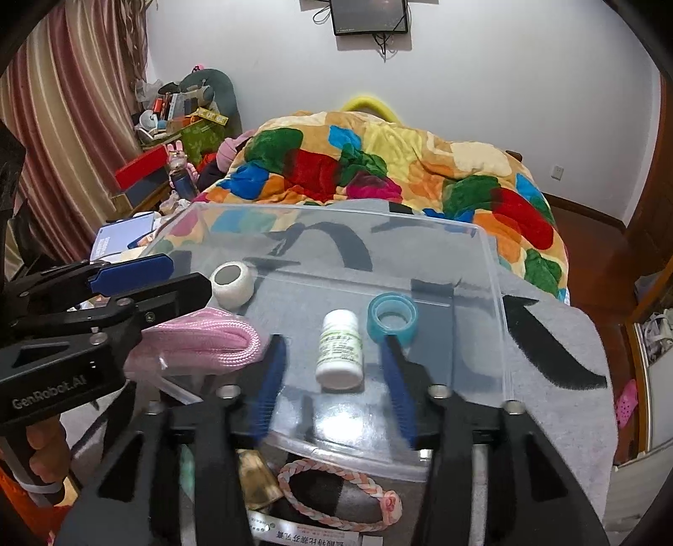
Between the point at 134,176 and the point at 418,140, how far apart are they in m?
1.141

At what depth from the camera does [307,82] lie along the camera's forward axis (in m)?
1.236

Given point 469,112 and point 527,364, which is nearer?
point 527,364

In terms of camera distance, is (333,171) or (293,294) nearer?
(293,294)

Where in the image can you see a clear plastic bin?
(492,269)

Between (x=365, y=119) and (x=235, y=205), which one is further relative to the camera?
(x=365, y=119)

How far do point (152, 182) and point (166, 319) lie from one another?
1219 millimetres

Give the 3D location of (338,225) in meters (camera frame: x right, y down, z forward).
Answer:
(0.006, -0.040, 0.193)

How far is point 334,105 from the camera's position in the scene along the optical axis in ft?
4.352

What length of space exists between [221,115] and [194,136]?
224 millimetres

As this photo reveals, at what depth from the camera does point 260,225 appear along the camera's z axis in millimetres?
215

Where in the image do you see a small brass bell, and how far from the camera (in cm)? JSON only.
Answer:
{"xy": [257, 479], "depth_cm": 11.3}

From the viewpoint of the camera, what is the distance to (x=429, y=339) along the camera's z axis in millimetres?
183

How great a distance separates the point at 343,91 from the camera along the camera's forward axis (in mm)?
1244

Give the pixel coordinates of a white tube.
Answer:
(303, 531)

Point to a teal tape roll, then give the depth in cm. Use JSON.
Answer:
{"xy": [392, 317], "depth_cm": 18.9}

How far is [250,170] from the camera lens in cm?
59.8

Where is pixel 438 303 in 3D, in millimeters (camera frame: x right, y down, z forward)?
(91, 21, 205)

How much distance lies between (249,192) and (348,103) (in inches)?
44.65

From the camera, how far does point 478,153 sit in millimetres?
567

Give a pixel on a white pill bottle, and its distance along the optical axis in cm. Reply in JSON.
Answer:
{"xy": [340, 349], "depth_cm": 15.0}

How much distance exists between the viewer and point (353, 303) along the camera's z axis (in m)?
0.216

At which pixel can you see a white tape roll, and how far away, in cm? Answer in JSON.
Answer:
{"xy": [232, 279], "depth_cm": 22.5}
